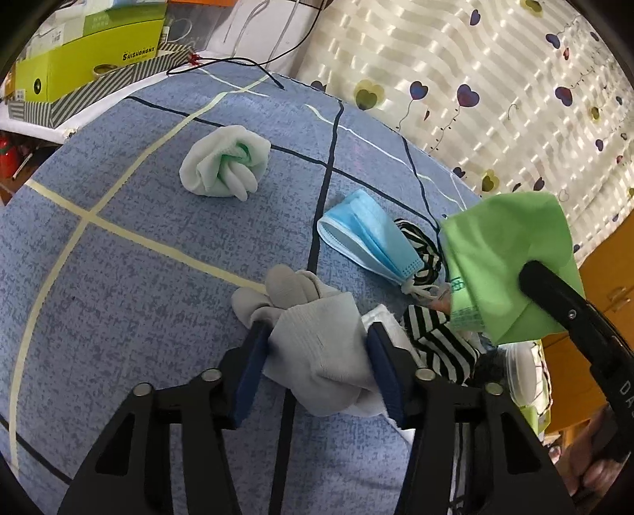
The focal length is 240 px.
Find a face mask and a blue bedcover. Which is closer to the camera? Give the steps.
Face mask: pixel (369, 238), depth ≈ 18.4 cm
Blue bedcover: pixel (139, 285), depth ≈ 11.1 cm
Depths: 11.1 < 18.4
Answer: blue bedcover
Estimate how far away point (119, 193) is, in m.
0.129
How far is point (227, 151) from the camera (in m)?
0.136
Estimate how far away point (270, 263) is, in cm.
15.9
